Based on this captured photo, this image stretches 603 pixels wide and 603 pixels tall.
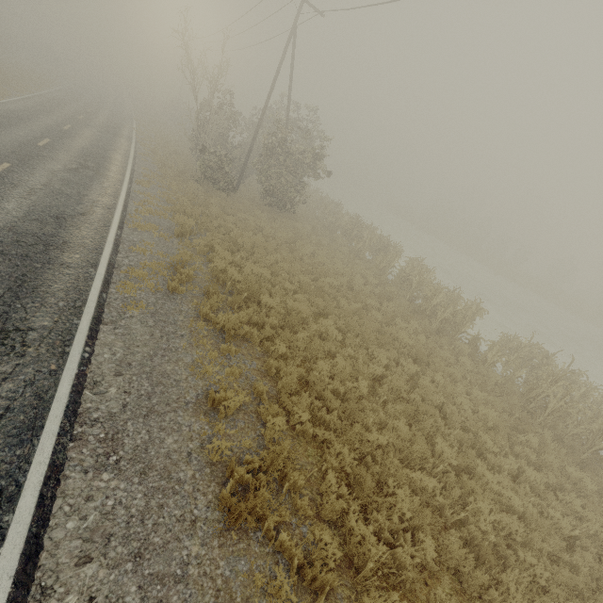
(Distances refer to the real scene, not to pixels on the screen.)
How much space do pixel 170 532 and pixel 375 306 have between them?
1100 cm

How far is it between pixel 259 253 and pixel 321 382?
7064mm

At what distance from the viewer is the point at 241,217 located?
1725 centimetres

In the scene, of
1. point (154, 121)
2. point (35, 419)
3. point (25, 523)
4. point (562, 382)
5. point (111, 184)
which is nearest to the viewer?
point (25, 523)

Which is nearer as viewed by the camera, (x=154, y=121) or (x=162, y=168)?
(x=162, y=168)

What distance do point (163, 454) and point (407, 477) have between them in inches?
191

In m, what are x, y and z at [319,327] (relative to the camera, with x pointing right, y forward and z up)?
(0.58, 9.50, -0.82)

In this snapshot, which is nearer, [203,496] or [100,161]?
[203,496]

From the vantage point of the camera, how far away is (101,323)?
6.47 m

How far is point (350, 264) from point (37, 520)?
15.6m

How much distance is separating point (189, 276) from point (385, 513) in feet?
25.3

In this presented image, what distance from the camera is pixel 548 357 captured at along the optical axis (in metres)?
12.6

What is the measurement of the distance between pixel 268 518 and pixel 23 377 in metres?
4.35

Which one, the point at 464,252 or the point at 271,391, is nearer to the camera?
the point at 271,391

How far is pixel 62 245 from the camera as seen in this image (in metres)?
8.07

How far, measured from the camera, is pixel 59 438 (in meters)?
4.24

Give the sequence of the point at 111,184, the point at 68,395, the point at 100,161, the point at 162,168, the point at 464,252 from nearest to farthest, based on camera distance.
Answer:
the point at 68,395
the point at 111,184
the point at 100,161
the point at 162,168
the point at 464,252

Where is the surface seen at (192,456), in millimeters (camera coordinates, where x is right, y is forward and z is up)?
(-1750, 4848, -2492)

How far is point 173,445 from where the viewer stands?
16.0ft

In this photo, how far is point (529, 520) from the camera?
636cm

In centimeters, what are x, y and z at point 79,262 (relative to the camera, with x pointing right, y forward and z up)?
(-571, 776, 101)

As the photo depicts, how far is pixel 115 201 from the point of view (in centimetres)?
1210
